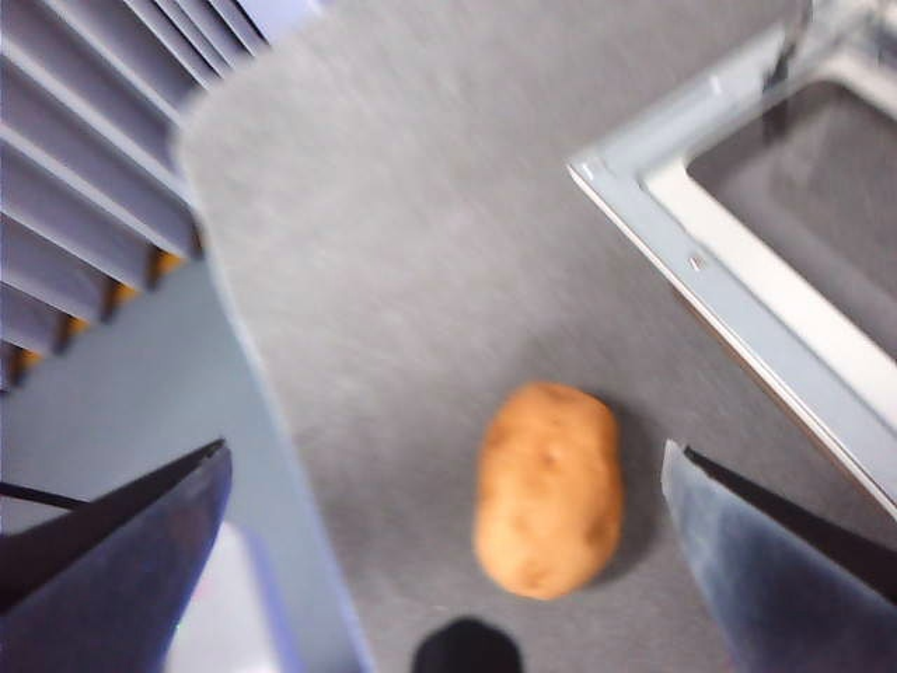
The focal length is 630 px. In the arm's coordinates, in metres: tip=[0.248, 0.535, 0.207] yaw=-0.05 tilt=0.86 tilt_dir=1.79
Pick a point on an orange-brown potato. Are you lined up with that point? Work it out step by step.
Orange-brown potato: pixel (550, 487)
Going straight down, the gripper lands at: (555, 544)
Offset right in the image ≈ 0.000 m
Offset up in the image ≈ 0.021 m
Image right, in the arm's axes = (cos(yaw), sin(yaw)) = (cos(-0.05), sin(-0.05)) = (0.999, -0.050)
Image up, in the arm's axes = (-sin(yaw), cos(yaw)) = (0.050, 0.999)
Move = offset right × image right + offset up × image up = 0.000 × (0.999, -0.050) + 0.021 × (0.050, 0.999) = (0.001, 0.021) m
New position = tip + move = (0.248, 0.535) + (0.001, 0.021) = (0.249, 0.556) m
Length of the move = √(0.001² + 0.021²) = 0.021 m
Lined up (within 0.02 m)? 0.021 ≥ 0.02, so no
